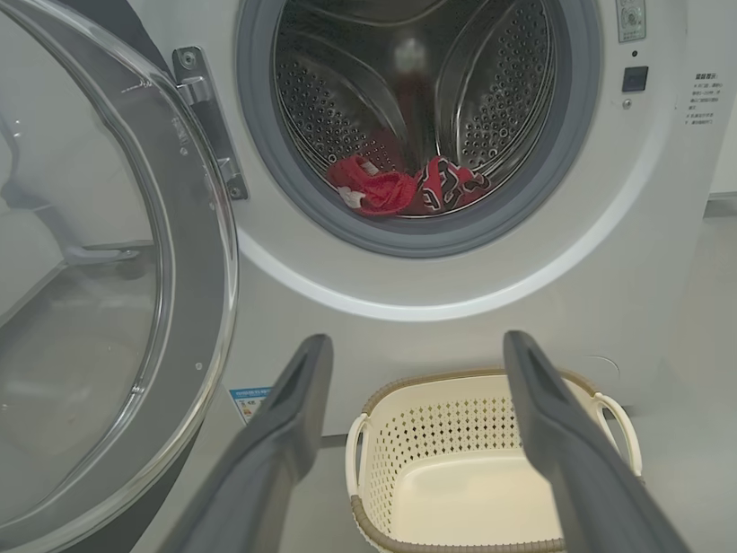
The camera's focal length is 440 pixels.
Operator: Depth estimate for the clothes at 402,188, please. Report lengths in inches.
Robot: 19.8in.
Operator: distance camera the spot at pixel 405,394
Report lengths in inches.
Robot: 20.7in.
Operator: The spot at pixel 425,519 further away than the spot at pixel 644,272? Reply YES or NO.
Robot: YES.
